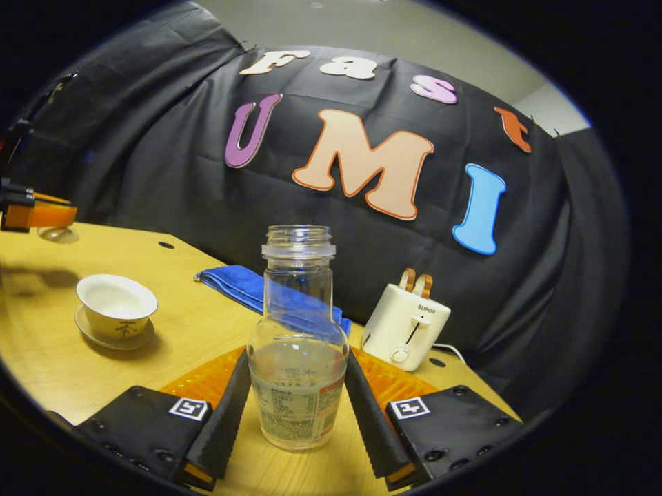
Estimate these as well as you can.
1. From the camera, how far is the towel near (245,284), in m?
Maybe 0.493 m.
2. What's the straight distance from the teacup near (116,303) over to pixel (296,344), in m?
Around 0.196 m, point to point.
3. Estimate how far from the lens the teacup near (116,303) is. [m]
It's 0.134 m away.
